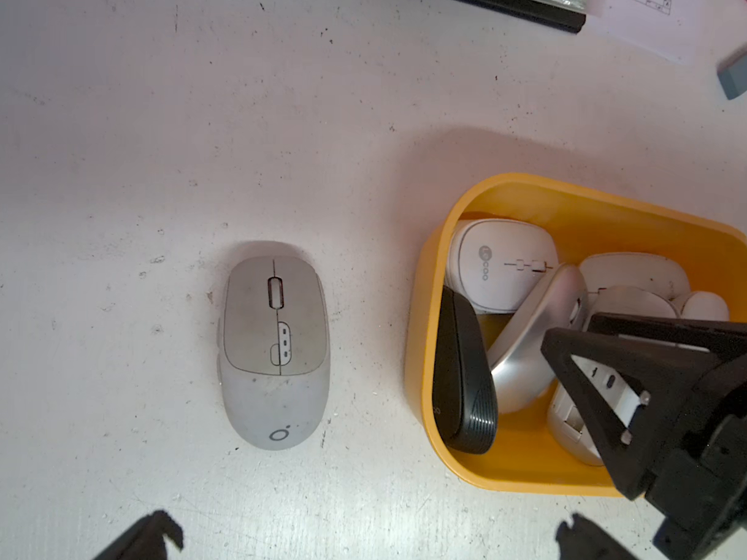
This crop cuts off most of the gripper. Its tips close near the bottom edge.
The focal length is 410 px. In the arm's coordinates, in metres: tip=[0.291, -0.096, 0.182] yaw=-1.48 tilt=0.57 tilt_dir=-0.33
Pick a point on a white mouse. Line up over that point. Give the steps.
White mouse: pixel (273, 327)
Going straight down, the gripper lands at: (300, 417)
Offset right in the image ≈ -0.015 m
Offset up in the image ≈ 0.048 m
Image right, in the arm's axes = (cos(yaw), sin(yaw)) = (cos(-1.48), sin(-1.48)) = (0.091, -0.996)
Image up, in the arm's axes = (-sin(yaw), cos(yaw)) = (0.996, 0.091)
Move = offset right × image right + offset up × image up = -0.015 × (0.091, -0.996) + 0.048 × (0.996, 0.091) = (0.046, 0.019) m
New position = tip + move = (0.291, -0.096) + (0.046, 0.019) = (0.337, -0.077) m
Length of the move = √(0.046² + 0.019²) = 0.050 m
Lined up before the move (within 0.02 m)? 0.050 ≥ 0.02, so no
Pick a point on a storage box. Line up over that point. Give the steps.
Storage box: pixel (596, 222)
Going straight down, the gripper lands at: (300, 417)
Offset right in the image ≈ 0.184 m
Offset up in the image ≈ 0.109 m
Image right, in the arm's axes = (cos(yaw), sin(yaw)) = (cos(-1.48), sin(-1.48)) = (0.091, -0.996)
Image up, in the arm's axes = (-sin(yaw), cos(yaw)) = (0.996, 0.091)
Move = offset right × image right + offset up × image up = 0.184 × (0.091, -0.996) + 0.109 × (0.996, 0.091) = (0.125, -0.173) m
New position = tip + move = (0.291, -0.096) + (0.125, -0.173) = (0.416, -0.269) m
Length of the move = √(0.125² + (-0.173)²) = 0.213 m
Lined up before the move (within 0.02 m)? 0.213 ≥ 0.02, so no
